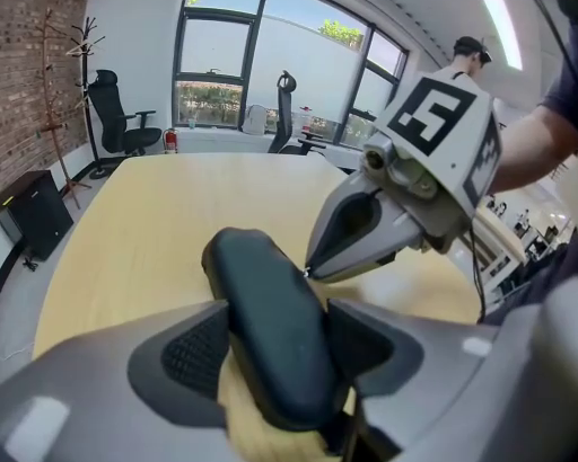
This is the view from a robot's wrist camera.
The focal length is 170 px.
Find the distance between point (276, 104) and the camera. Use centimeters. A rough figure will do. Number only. 193
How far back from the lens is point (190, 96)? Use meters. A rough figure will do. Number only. 1.52
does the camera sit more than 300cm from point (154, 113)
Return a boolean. False
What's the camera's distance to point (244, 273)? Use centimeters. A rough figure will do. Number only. 10
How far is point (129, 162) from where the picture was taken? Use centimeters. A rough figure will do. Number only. 28
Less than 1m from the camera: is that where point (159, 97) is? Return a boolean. False
